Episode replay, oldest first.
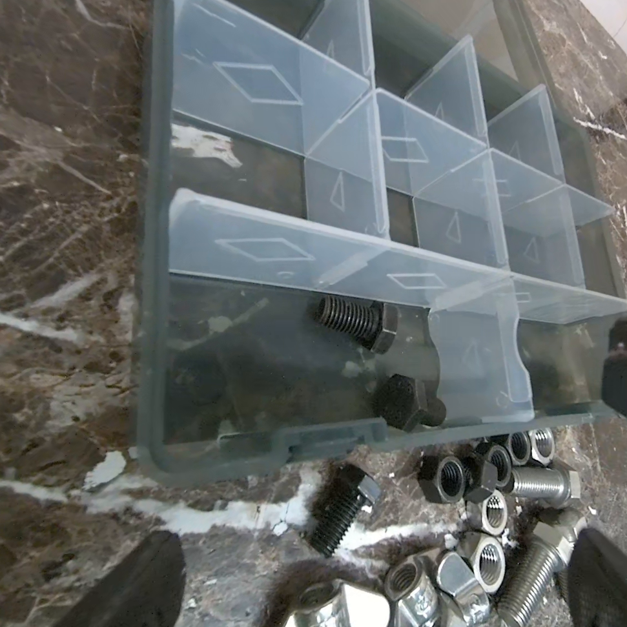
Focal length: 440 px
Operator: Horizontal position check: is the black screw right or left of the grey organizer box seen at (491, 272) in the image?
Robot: Left
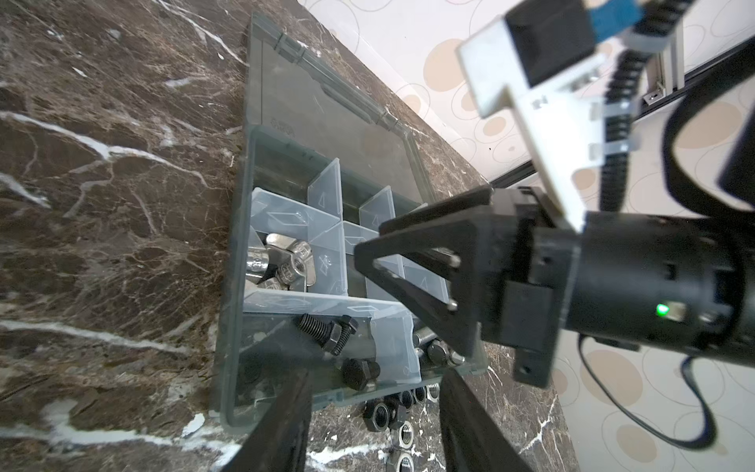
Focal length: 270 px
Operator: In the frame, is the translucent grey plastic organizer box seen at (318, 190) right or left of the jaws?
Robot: Left
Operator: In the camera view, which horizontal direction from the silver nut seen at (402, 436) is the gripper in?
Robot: Left
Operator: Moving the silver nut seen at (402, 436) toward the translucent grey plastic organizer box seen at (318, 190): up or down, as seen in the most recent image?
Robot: Up
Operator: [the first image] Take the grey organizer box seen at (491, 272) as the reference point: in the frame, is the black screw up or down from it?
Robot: Down
